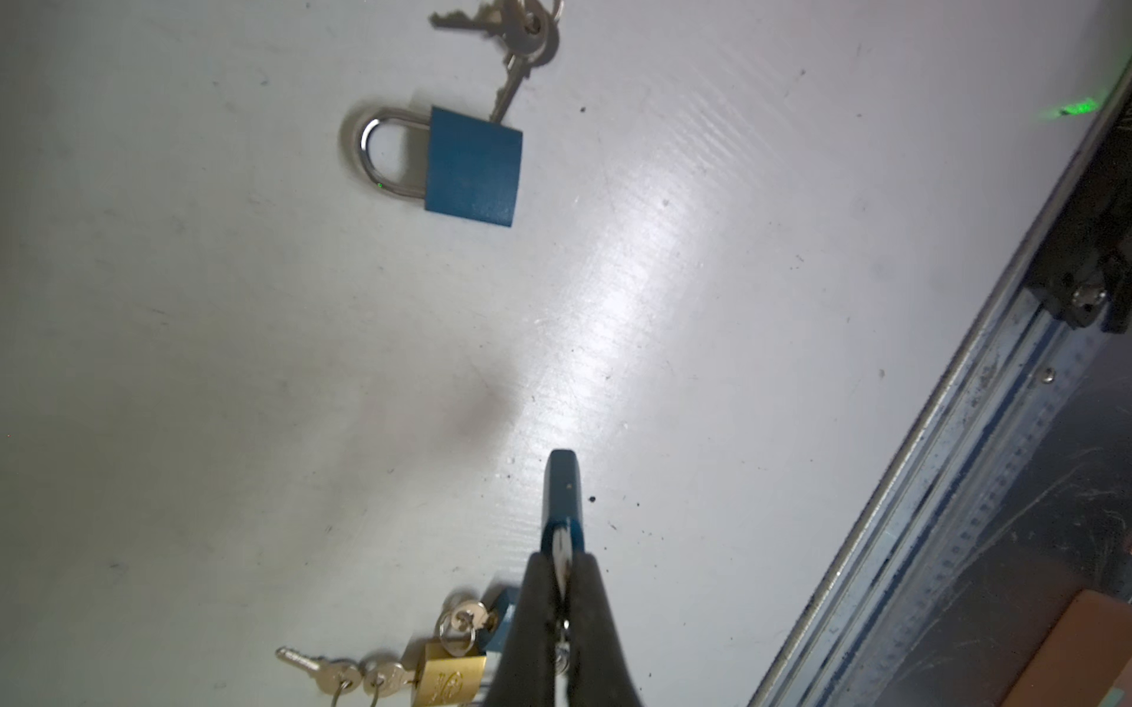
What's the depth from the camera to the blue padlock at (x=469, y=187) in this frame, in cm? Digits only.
10.7
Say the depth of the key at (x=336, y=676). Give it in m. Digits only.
0.147
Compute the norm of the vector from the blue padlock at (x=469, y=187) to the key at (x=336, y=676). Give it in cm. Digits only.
17.1
